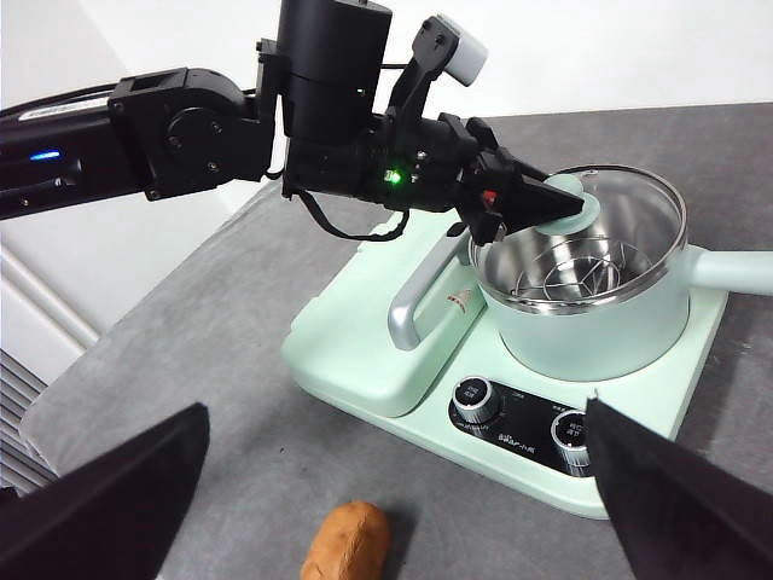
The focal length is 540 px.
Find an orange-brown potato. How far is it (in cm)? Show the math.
Location: (350, 544)
Opposite edges: (313, 540), (389, 540)
Size in the image = 389 − 313 = 76 px
Physical size ≈ 5.9 cm
Distance from the camera = focal length × physical size / size in the image = 540 × 5.9 / 76 = 41.9 cm
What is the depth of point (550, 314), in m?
0.38
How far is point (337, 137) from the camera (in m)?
0.33
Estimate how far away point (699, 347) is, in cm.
40.5
